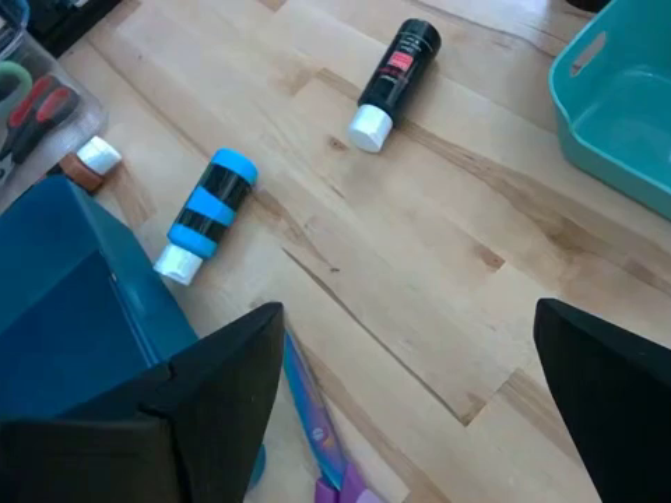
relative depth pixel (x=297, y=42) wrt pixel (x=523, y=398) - 171 mm.
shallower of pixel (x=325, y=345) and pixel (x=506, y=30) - Pixel (x=325, y=345).
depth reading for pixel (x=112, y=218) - 358 mm.
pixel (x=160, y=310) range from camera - 299 mm.
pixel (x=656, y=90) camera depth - 267 mm.
